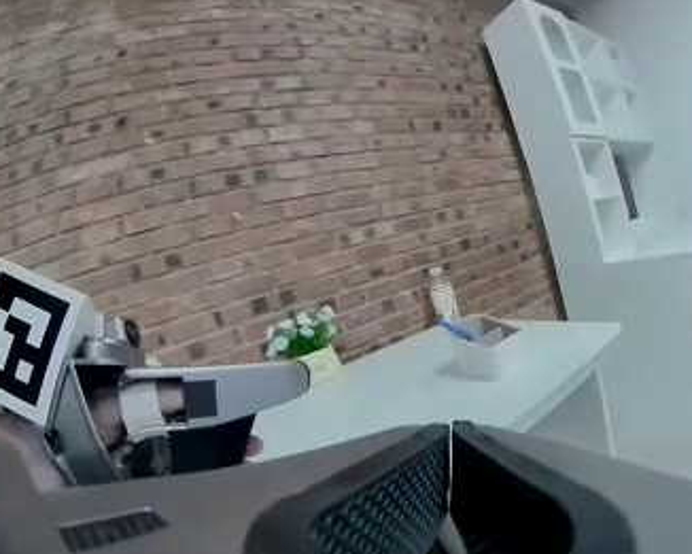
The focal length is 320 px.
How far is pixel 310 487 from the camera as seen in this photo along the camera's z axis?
0.073 m

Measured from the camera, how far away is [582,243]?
0.992 m

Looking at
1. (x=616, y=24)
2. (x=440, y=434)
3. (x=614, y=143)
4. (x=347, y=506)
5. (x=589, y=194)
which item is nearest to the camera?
(x=347, y=506)

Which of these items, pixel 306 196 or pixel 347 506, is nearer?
pixel 347 506

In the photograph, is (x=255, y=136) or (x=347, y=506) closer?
(x=347, y=506)

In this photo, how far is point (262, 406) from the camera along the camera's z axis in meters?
0.182

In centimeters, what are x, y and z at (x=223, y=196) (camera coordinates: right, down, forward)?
(-34.1, -21.6, 89.7)

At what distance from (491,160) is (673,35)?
168.0 cm

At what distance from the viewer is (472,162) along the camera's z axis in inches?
45.06

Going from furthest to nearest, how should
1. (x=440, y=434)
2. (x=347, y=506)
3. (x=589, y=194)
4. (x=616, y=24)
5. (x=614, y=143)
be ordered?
1. (x=616, y=24)
2. (x=614, y=143)
3. (x=589, y=194)
4. (x=440, y=434)
5. (x=347, y=506)

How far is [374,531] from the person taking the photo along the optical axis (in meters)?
0.071

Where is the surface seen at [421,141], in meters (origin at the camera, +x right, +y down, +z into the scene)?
(0.252, -0.494, 1.084)

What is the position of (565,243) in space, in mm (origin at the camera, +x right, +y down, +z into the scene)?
(860, -135, 1066)

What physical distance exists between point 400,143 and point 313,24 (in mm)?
541

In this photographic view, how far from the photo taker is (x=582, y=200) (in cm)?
94.5

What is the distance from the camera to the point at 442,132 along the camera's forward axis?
111.3 centimetres

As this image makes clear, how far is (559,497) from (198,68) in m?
1.186

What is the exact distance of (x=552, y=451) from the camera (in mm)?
76

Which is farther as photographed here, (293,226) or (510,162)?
(510,162)

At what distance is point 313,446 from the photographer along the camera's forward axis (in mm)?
500

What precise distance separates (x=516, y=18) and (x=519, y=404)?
4.727 feet

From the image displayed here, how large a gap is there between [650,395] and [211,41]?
1.999 meters

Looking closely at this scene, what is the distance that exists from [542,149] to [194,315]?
132.5cm
